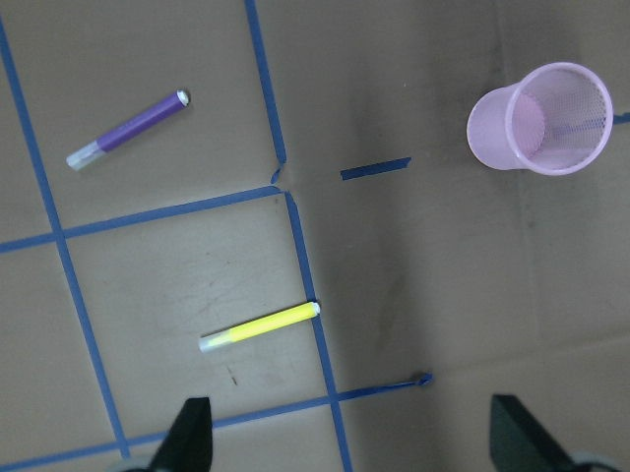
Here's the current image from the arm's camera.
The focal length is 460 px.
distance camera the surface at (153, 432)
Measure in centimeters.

49.4

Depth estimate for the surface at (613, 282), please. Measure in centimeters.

49.1

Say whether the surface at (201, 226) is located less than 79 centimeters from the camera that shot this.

yes

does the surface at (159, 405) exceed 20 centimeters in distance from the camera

yes

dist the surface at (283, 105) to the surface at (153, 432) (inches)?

14.7

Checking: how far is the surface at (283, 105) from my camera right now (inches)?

17.7

